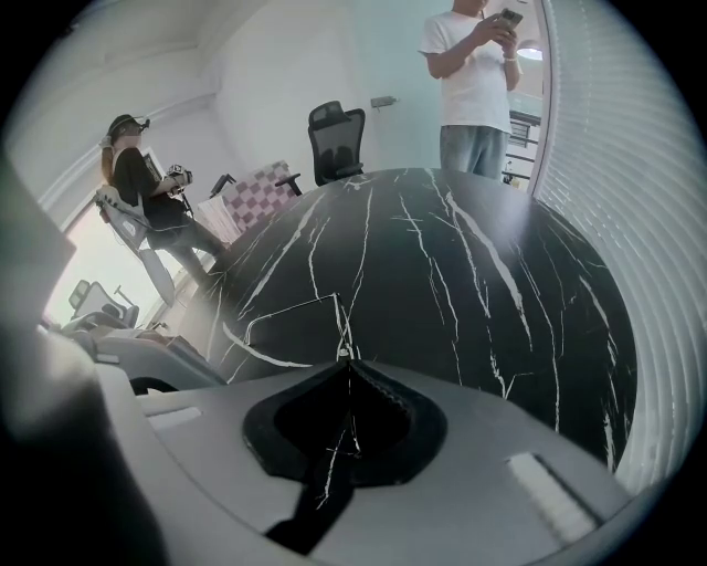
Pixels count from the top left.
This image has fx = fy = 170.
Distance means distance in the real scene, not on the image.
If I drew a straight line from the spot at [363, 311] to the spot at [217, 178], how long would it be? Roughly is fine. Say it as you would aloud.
one hundred seventeen inches
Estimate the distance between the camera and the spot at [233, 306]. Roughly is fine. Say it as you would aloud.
nine inches
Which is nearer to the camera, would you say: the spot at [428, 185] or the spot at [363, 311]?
the spot at [363, 311]
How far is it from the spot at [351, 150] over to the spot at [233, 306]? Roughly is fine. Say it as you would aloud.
fifty-two inches
